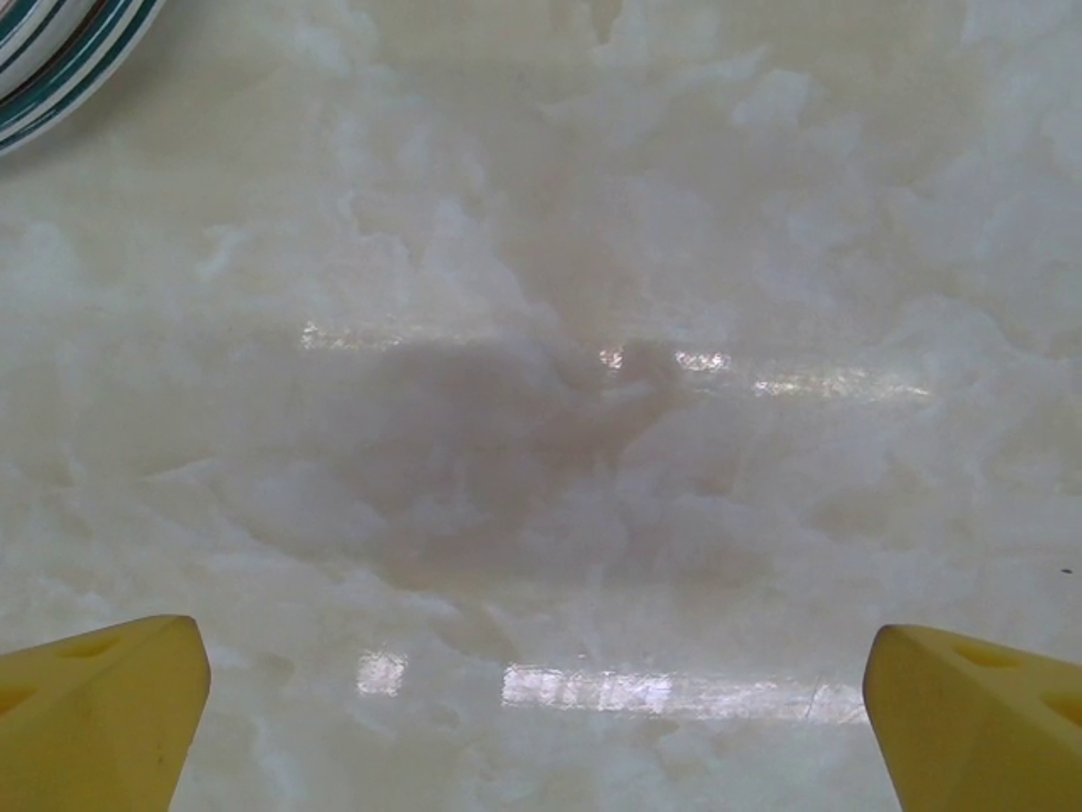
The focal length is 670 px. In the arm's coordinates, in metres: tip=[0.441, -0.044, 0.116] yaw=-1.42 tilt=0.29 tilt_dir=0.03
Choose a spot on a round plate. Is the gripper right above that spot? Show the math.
Round plate: pixel (54, 100)
Going straight down, the gripper lands at: (522, 474)
Offset right in the image ≈ -0.105 m
Offset up in the image ≈ 0.094 m
Image right, in the arm's axes = (cos(yaw), sin(yaw)) = (cos(-1.42), sin(-1.42)) = (0.150, -0.989)
Image up, in the arm's axes = (-sin(yaw), cos(yaw)) = (0.989, 0.150)
Move = offset right × image right + offset up × image up = -0.105 × (0.150, -0.989) + 0.094 × (0.989, 0.150) = (0.077, 0.118) m
Goal = tip + move = (0.441, -0.044) + (0.077, 0.118) = (0.518, 0.074) m
Length of the move = √(0.077² + 0.118²) = 0.141 m
Lined up (within 0.02 m)? 0.141 ≥ 0.02, so no
